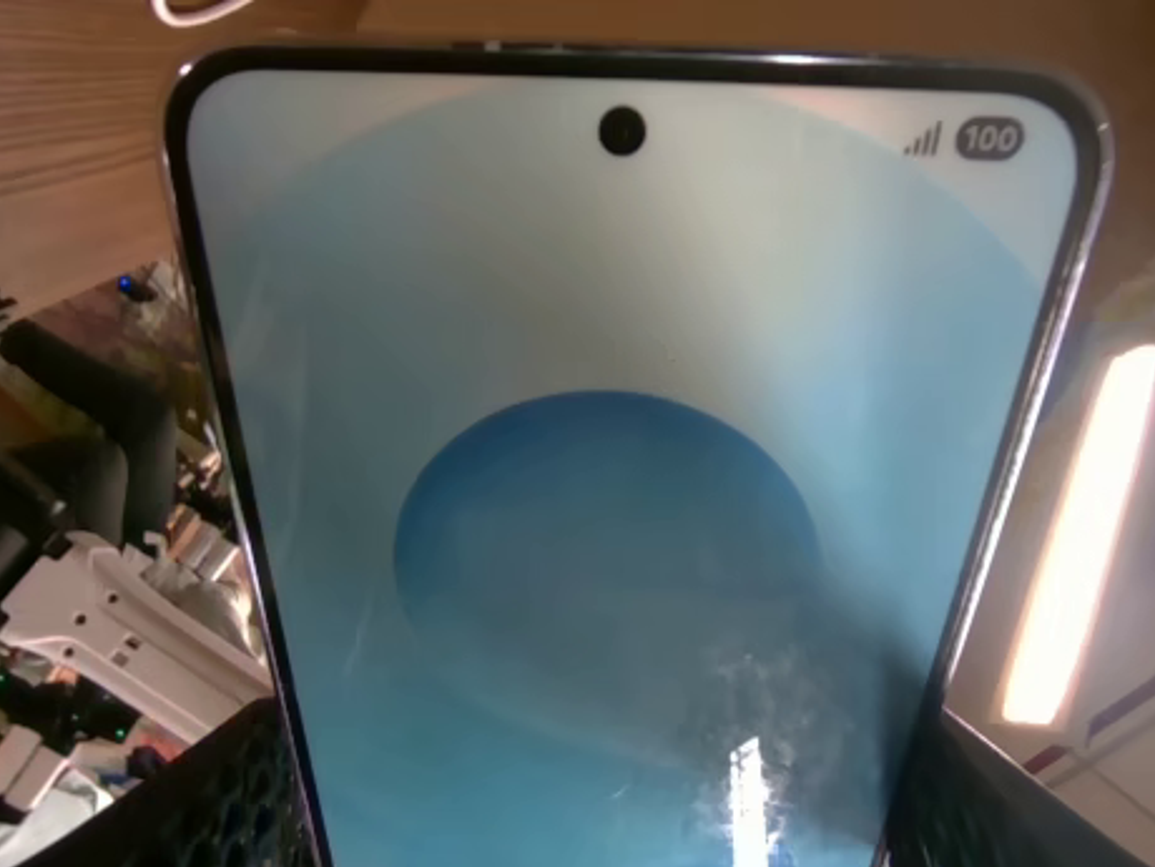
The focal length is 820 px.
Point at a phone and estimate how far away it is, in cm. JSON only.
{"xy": [633, 297], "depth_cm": 6.7}
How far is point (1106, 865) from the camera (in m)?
0.061
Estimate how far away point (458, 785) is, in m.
0.095
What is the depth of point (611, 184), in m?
0.063
